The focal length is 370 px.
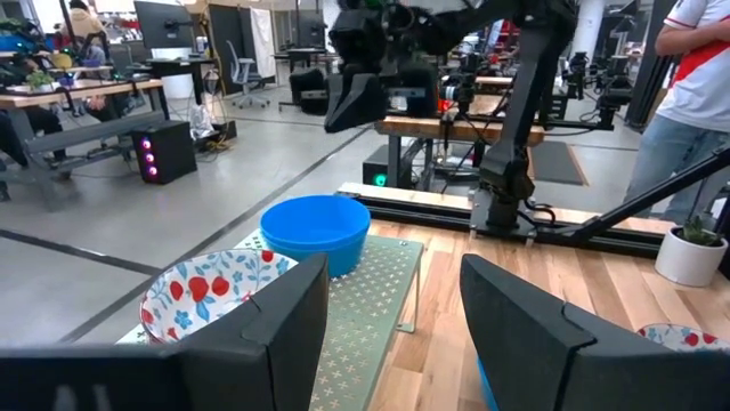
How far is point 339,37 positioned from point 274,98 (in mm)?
5952

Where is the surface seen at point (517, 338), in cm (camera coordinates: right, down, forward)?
(3.1, 2.7, 7.6)

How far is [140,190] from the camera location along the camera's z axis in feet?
10.817

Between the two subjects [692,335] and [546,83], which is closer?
[692,335]

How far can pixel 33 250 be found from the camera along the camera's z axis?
236.4 centimetres

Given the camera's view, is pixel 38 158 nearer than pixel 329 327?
No

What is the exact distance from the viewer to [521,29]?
0.632m

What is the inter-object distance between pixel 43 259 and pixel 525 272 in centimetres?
280.8

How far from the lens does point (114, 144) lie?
3928 mm

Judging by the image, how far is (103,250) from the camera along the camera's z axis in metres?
2.363

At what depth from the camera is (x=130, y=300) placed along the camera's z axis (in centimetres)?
191.0

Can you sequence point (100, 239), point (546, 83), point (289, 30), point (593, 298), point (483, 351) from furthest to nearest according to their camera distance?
point (289, 30) > point (100, 239) > point (546, 83) > point (593, 298) > point (483, 351)

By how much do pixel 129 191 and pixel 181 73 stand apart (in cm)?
165.3

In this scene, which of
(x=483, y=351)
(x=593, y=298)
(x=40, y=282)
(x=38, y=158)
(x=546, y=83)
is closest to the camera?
(x=483, y=351)

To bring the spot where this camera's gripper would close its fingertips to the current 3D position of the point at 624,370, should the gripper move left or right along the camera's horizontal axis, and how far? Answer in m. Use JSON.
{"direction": "right", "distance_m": 0.025}

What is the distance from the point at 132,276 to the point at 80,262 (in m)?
0.441

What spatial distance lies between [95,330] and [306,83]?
187.2 centimetres

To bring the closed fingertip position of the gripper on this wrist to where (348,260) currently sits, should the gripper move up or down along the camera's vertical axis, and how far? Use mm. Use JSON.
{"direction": "down", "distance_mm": 34}

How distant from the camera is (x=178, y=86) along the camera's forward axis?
13.740ft

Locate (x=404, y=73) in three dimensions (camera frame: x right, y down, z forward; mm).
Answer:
(41, -150, 409)

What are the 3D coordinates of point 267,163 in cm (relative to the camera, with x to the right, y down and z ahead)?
(-106.5, -48.3, 394.3)

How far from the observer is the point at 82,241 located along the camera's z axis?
2470 mm

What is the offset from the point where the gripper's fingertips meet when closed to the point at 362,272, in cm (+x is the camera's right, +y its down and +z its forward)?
(-1.6, 5.0, 29.4)

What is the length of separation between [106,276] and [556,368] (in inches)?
101.34

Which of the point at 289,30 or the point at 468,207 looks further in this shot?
the point at 289,30

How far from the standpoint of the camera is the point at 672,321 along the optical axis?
20.74 inches

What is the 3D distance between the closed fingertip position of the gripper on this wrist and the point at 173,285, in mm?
230
